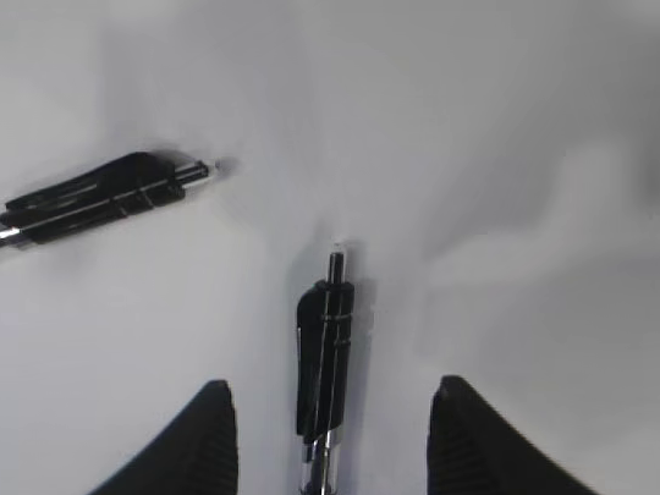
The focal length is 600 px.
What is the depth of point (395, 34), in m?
0.156
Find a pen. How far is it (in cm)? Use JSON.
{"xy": [324, 312], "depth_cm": 16.5}
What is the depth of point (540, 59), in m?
0.156
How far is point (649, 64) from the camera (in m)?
0.155
